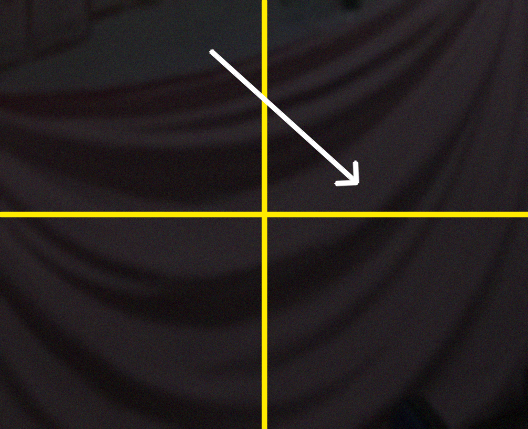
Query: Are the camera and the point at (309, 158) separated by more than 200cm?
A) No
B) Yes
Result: A
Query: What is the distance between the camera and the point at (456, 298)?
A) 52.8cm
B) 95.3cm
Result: B
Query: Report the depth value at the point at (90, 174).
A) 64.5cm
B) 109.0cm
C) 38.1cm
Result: B
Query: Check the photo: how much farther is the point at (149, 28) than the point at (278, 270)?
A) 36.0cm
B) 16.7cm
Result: B
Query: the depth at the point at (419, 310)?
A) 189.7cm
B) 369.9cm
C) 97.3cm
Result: C
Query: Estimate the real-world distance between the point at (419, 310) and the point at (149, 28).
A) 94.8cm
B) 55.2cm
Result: A
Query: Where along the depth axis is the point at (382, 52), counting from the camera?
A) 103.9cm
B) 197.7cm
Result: A
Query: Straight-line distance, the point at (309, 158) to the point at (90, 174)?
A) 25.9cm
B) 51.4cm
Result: B
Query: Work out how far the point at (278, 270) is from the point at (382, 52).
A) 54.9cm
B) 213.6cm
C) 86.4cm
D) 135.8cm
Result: A
